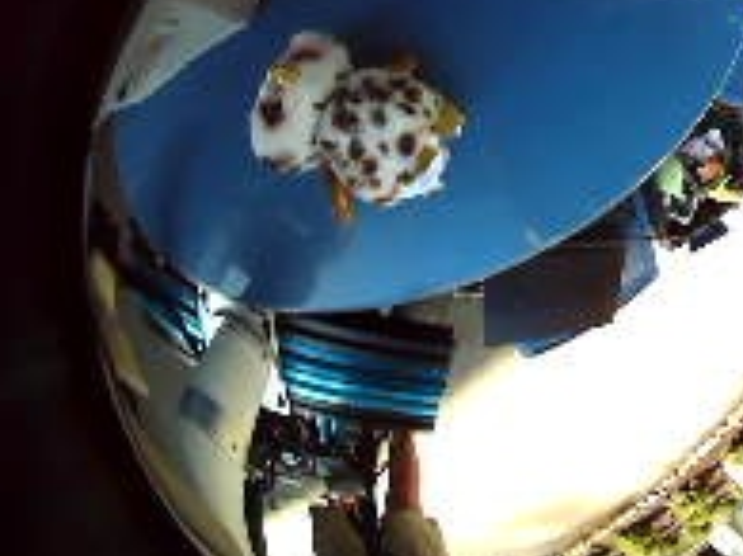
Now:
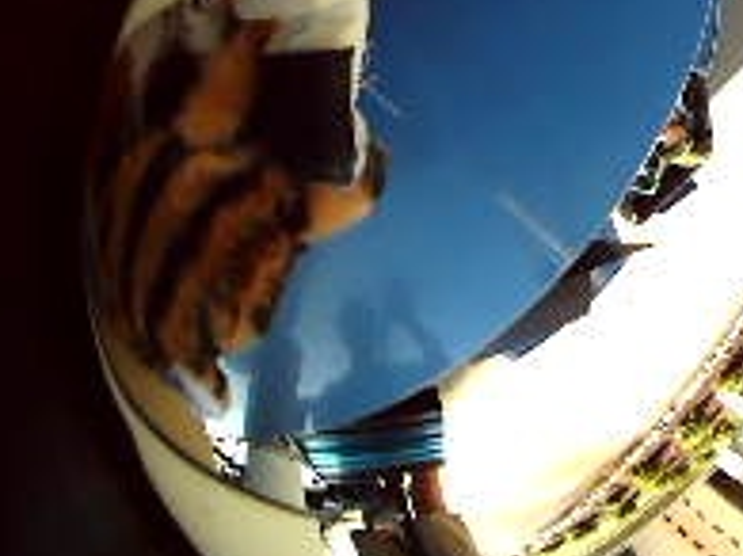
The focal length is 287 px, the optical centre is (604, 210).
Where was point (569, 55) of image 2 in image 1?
[647, 19]
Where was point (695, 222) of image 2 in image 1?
[726, 266]
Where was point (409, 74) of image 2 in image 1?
out of view
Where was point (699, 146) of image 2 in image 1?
[734, 183]
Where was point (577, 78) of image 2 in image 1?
[651, 37]
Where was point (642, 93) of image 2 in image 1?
[697, 66]
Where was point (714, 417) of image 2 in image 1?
[716, 488]
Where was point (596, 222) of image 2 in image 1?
[651, 165]
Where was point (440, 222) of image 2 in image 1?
[530, 109]
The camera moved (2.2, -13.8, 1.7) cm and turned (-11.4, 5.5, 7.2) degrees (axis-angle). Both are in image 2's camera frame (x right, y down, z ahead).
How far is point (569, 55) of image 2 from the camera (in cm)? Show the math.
In image 1: (647, 19)
Lens distortion: too large to triangulate
Depth by eye ≈ 21.7 cm
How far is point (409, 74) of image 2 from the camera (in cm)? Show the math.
In image 1: out of view, so can't triangulate
Depth by eye ≈ 15.2 cm
